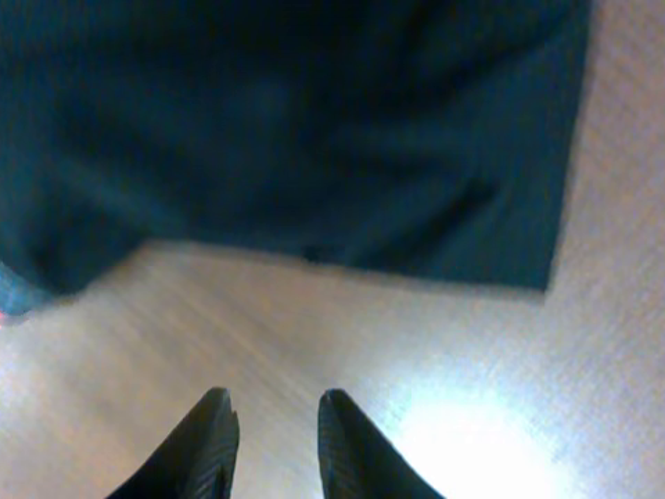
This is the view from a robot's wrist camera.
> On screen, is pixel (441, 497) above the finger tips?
no
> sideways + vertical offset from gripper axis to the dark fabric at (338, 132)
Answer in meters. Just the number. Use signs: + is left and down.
-0.024, -0.040
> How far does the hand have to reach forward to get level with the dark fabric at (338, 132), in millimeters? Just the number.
100
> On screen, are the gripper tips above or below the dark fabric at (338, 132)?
below
